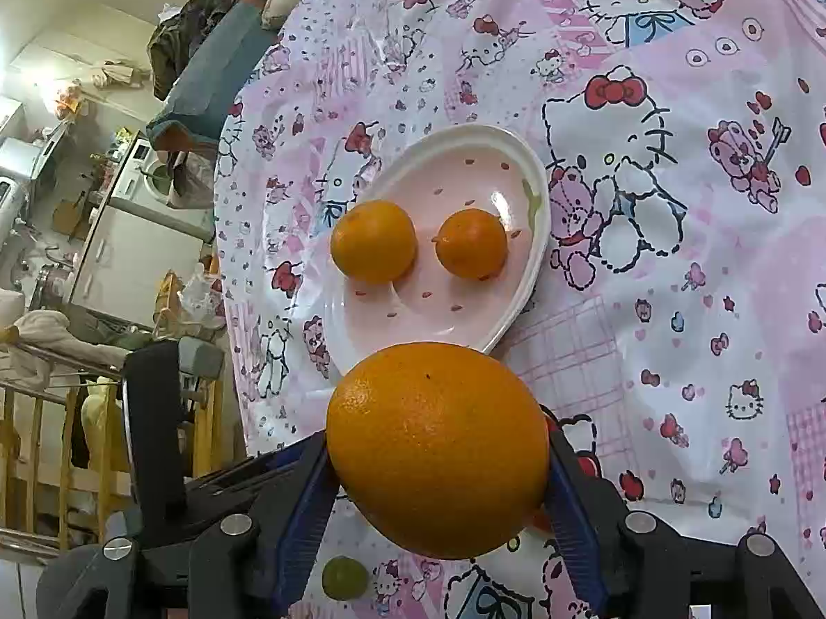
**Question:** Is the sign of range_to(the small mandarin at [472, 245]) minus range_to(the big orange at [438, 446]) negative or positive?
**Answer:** positive

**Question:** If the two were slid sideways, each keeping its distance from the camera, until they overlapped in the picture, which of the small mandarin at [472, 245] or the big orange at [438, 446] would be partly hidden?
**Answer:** the small mandarin

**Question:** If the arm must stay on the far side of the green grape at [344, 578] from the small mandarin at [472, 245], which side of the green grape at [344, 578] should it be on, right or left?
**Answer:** left

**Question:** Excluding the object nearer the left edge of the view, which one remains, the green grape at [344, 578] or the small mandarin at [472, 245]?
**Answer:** the small mandarin

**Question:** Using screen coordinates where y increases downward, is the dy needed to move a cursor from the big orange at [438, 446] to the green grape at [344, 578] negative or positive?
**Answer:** positive

